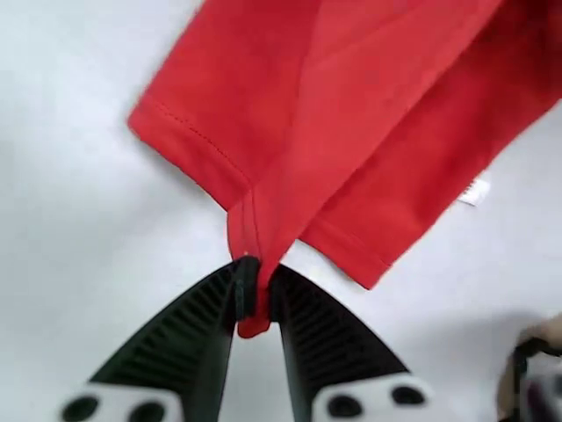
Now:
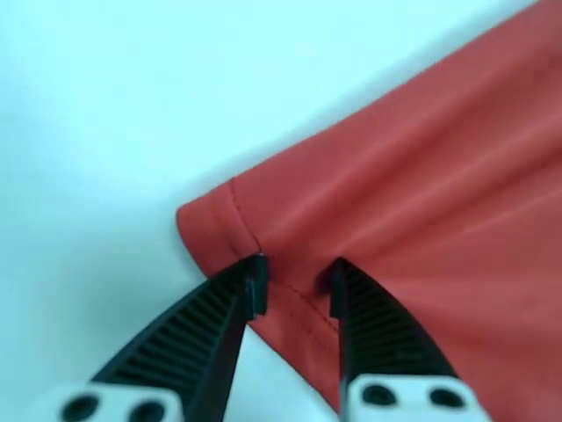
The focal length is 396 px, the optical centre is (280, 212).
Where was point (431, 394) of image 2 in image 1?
on the gripper
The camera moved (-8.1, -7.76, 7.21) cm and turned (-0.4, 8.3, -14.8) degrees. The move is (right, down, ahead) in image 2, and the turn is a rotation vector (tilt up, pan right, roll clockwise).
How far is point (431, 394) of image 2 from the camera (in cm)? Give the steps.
Same point in image 1: it moves with the camera, so can't triangulate
Depth ≈ 7.5 cm
